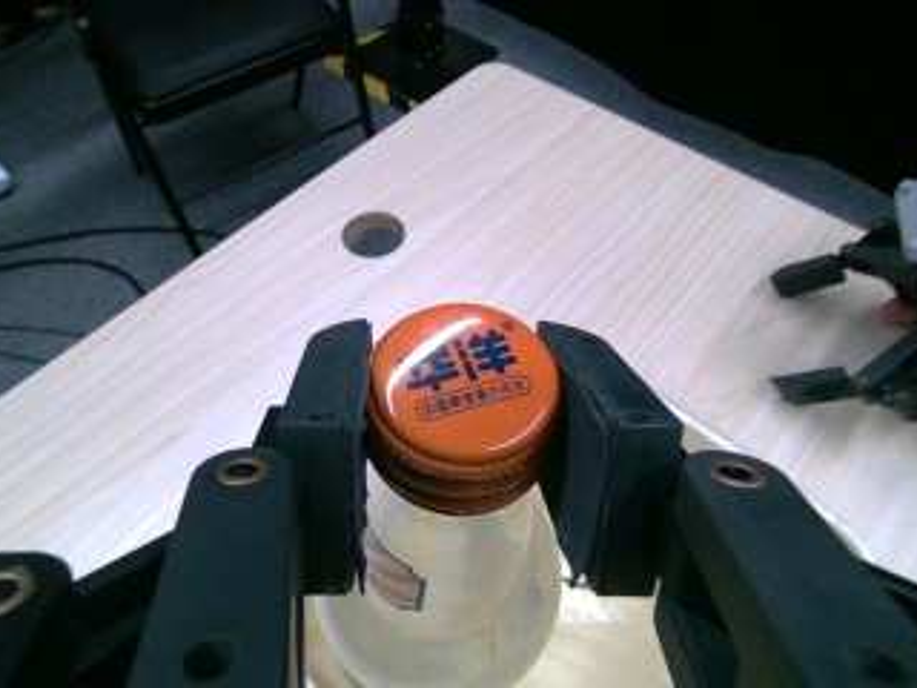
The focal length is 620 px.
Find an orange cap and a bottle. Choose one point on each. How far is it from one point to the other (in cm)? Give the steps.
Orange cap: pixel (462, 408), depth ≈ 8.7 cm
Bottle: pixel (471, 589), depth ≈ 10.8 cm
Gap in the image plane ≈ 3.4 cm
Depth gap = 10.8 − 8.7 = 2.1 cm
Total distance = √(gap in the image plane² + depth gap²) = √(3.4² + 2.1²) = 4.0 cm
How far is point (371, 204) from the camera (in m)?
0.51
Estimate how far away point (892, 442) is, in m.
0.37
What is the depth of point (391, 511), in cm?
9.6
